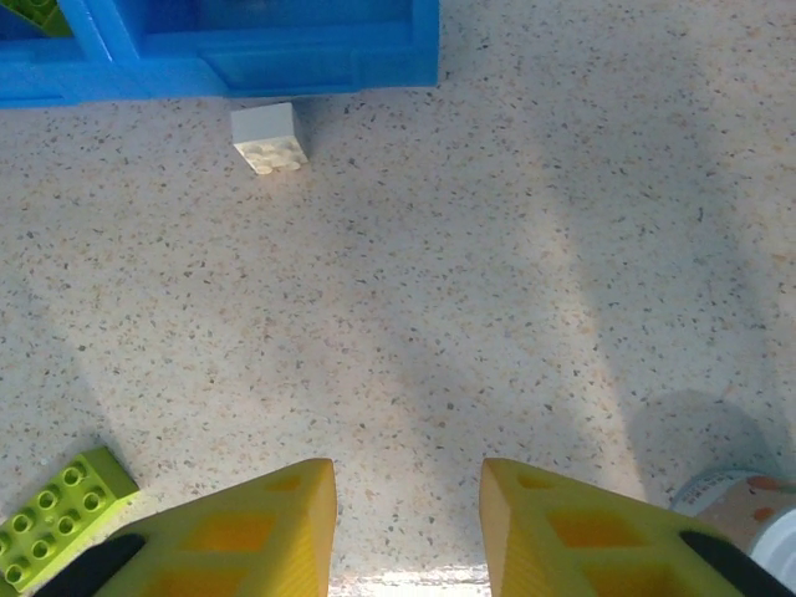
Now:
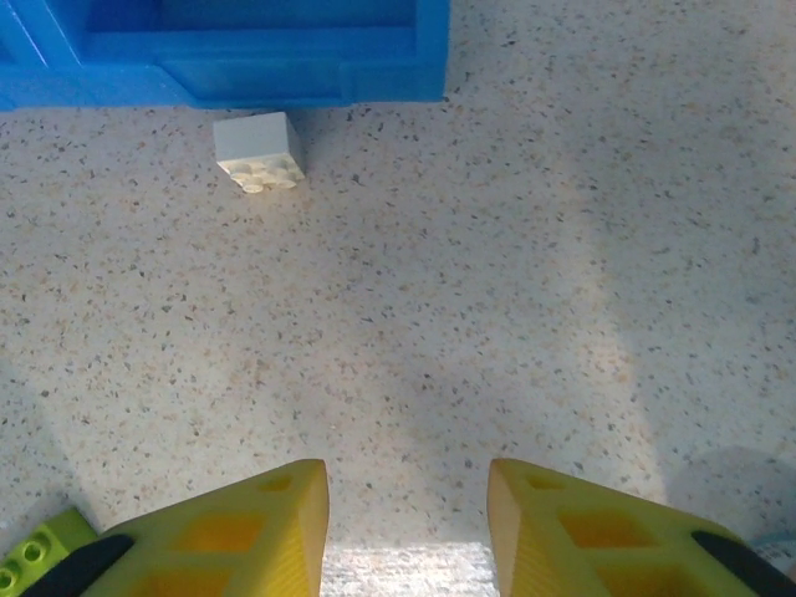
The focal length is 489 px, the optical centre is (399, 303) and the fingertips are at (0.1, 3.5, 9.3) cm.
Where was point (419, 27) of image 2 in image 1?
[415, 20]
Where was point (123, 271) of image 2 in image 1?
[151, 243]
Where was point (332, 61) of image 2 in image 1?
[343, 51]
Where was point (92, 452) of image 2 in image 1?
[121, 398]
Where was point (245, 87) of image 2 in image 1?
[268, 77]
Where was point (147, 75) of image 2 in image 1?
[191, 67]
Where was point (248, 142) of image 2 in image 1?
[260, 126]
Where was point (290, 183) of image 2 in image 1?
[295, 165]
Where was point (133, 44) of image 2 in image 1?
[182, 41]
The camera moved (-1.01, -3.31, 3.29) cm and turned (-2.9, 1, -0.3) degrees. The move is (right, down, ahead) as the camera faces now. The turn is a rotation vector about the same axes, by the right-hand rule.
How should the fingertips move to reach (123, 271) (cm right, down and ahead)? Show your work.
Same point in image 1: (151, 243)
Lens distortion: small
With the camera's turn undone = (151, 243) rotated by (2.9, -1, 0.3) degrees = (139, 216)
Shift in y = 216 - 271 = -55 px
Pixels from centre = 216 - 303 = -87 px
Depth = (focal length * move down - pixels from centre * move ahead) / shift = (489 * (-3.31) - (-87) * 3.29) / (-55) = (-1618.59 - (-286.23)) / (-55) = -1332.36 / (-55) = 24.2 cm
Right of the camera = (x - centre x) * depth / focal length = (123 - 399) * 24.2 / 489 = -13.7 cm
Down from the camera = (y - centre y) * depth / focal length = (271 - 303) * 24.2 / 489 = -1.6 cm
From the fingertips = (right, down, depth) - fingertips = (-13.7, -1.6, 24.2) - (0.1, 3.5, 9.3) = (-13.8, -5.1, 14.9) cm
Between the fingers? no
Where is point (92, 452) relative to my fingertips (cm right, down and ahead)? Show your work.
Same point in image 1: (121, 398)
Lens distortion: small
With the camera's turn undone = (121, 398) rotated by (2.9, -1, 0.3) degrees = (112, 372)
Shift in y = 372 - 452 = -80 px
Pixels from centre = 372 - 303 = 69 px
Depth = (focal length * move down - pixels from centre * move ahead) / shift = (489 * (-3.31) - 69 * 3.29) / (-80) = (-1618.59 - 227.01) / (-80) = -1845.6 / (-80) = 23.1 cm
Right of the camera ~ -14.7 cm
Down from the camera ~ 7.1 cm
From the fingertips = (right, down, depth) - fingertips = (-14.7, 7.1, 23.1) - (0.1, 3.5, 9.3) = (-14.8, 3.6, 13.8) cm
Between the fingers? no
